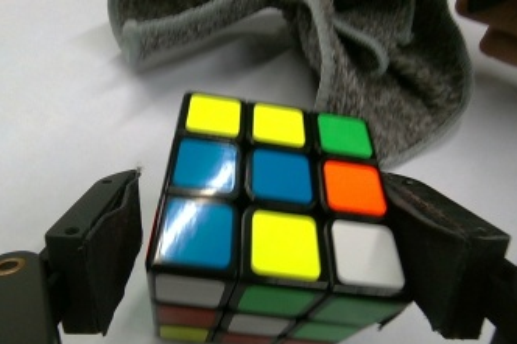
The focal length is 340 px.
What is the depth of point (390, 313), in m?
0.075
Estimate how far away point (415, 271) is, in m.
0.071
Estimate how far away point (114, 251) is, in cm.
7.7
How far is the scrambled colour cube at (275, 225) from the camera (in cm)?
7.5
